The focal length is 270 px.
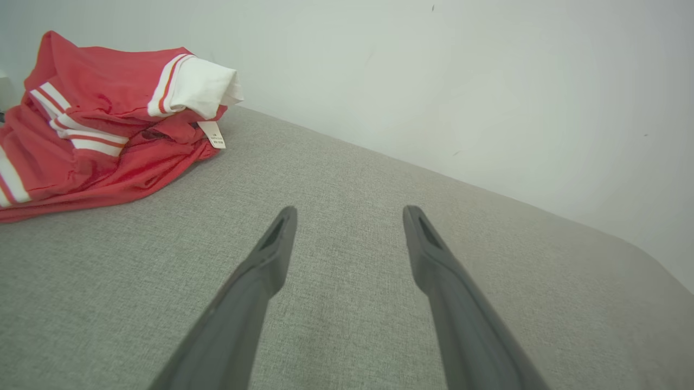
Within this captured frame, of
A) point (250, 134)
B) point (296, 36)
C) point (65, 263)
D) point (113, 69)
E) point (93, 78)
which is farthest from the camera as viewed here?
point (296, 36)

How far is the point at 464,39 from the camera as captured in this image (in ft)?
1.672

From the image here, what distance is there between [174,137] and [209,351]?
238 mm

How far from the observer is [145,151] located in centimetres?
22.4

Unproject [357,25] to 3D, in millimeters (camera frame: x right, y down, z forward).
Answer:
(19, -362, 516)

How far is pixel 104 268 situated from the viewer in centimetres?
17.4

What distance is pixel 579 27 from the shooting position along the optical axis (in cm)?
47.5

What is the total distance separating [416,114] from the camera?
23.52 inches

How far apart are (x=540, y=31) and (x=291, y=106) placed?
1.735ft

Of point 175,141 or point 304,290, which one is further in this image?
point 175,141

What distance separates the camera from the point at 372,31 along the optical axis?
0.518 m

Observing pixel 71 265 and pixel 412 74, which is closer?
pixel 71 265

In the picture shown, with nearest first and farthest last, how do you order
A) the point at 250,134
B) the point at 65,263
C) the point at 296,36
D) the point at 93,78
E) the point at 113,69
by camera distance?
the point at 65,263 → the point at 93,78 → the point at 113,69 → the point at 250,134 → the point at 296,36

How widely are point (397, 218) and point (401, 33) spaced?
16.47 inches

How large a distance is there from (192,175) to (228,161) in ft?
0.152

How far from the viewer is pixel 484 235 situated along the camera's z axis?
333 millimetres

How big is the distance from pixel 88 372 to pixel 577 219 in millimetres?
951

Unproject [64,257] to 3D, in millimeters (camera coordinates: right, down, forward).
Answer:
(-197, 35, 172)

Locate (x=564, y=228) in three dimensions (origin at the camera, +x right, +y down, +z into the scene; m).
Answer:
(0.362, 0.036, 0.428)

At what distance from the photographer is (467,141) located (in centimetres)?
61.8

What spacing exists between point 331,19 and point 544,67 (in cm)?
44.3

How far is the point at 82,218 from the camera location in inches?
7.65

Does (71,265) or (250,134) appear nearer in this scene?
(71,265)
